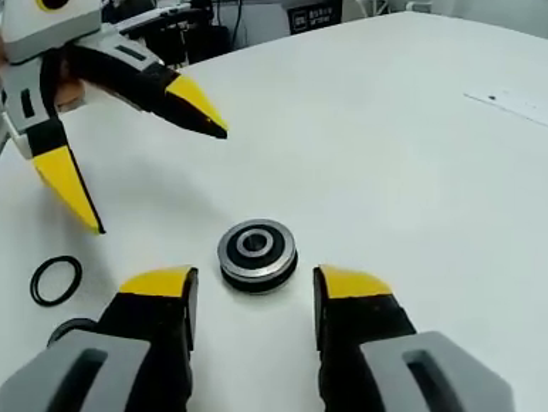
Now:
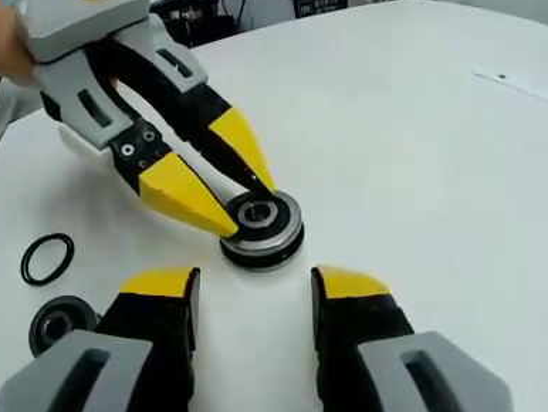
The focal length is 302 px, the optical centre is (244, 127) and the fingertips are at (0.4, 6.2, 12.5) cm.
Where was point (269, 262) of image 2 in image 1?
[265, 287]
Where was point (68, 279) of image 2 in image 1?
[78, 301]
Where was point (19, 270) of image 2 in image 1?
[28, 290]
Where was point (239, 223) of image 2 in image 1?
[237, 252]
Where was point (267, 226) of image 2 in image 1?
[263, 255]
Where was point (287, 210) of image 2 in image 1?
[282, 240]
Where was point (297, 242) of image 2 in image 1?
[291, 268]
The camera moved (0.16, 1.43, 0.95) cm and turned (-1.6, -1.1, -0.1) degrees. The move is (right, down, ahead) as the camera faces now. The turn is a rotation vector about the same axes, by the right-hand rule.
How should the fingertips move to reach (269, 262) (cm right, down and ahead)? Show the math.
Same point in image 1: (265, 287)
Lens distortion: too large to triangulate
Depth ≈ 12.7 cm
Right of the camera ≈ 1.1 cm
Down from the camera ≈ 6.1 cm
Offset = (right, down, depth) - fingertips = (1.1, 6.1, 12.7) - (0.4, 6.2, 12.5) = (0.7, -0.1, 0.2) cm
Between the fingers? yes
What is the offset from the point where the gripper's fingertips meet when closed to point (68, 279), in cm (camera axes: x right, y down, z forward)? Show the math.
Same point in image 1: (78, 301)
Lens distortion: too large to triangulate
Depth ≈ 13.6 cm
Right of the camera ≈ -10.1 cm
Down from the camera ≈ 8.7 cm
Offset = (right, down, depth) - fingertips = (-10.1, 8.7, 13.6) - (0.4, 6.2, 12.5) = (-10.5, 2.5, 1.1) cm
Between the fingers? no
